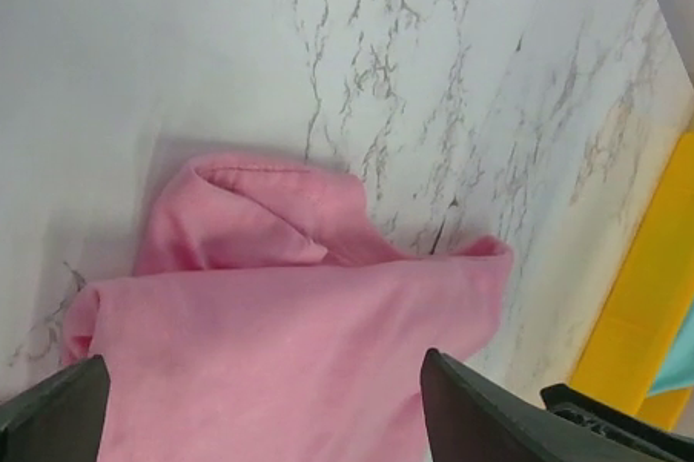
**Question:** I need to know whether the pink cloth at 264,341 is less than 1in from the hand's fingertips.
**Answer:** no

